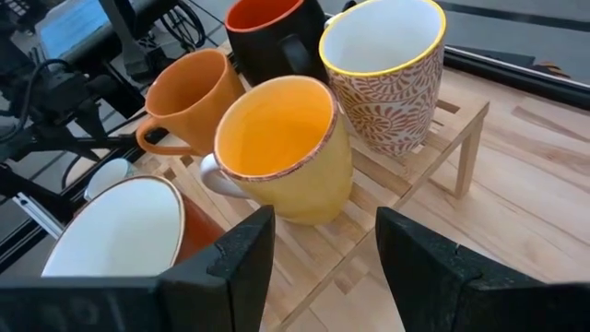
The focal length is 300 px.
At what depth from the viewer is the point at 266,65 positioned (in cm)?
27.9

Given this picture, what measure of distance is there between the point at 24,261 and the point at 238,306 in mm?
794

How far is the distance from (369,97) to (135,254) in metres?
0.175

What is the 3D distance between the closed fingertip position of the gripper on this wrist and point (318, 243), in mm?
157

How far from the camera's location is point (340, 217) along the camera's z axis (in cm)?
26.5

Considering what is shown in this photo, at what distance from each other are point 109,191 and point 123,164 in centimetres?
37.7

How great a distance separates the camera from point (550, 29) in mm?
1603

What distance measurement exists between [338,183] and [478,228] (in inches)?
10.37

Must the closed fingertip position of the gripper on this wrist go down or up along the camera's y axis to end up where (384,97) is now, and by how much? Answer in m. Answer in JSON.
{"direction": "up", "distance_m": 0.066}

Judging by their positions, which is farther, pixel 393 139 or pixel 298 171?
pixel 393 139

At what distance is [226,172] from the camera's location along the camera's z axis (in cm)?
18.6

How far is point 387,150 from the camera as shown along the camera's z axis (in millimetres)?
268

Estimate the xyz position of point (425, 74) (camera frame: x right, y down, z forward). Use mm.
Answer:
(84, -61, 193)

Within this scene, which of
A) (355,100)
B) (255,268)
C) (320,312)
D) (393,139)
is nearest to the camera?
(255,268)

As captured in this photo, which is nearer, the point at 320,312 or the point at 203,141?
the point at 203,141

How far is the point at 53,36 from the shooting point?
963 mm

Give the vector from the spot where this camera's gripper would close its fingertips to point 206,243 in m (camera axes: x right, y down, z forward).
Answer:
(-0.061, 0.025, 0.062)

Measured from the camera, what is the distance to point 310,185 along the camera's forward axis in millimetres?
188

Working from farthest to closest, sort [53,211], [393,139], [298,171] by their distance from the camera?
[53,211], [393,139], [298,171]

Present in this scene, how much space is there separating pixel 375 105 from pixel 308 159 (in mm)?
74

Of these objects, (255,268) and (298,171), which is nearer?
(255,268)

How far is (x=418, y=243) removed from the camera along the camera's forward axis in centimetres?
7.4

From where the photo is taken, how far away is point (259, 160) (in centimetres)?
23.4

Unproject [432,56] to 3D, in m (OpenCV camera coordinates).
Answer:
(0.086, -0.070, 0.187)

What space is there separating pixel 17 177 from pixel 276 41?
2.065 ft

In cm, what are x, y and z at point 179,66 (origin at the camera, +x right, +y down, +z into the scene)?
(-11.8, -10.3, 30.2)

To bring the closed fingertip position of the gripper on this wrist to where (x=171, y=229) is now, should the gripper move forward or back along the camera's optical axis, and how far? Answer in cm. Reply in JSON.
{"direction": "forward", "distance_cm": 5.6}
